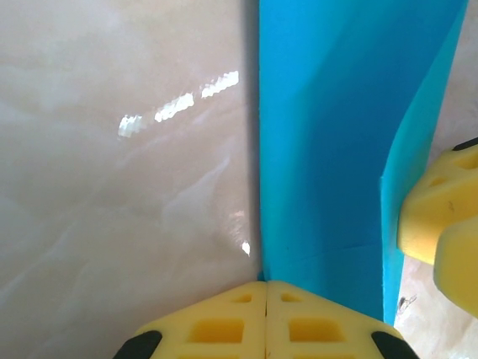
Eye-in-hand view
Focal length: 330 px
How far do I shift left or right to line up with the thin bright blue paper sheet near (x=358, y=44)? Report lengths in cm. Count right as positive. 2.6
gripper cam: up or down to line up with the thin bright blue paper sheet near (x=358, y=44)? up
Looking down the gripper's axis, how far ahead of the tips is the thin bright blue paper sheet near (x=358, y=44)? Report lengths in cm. 3.4
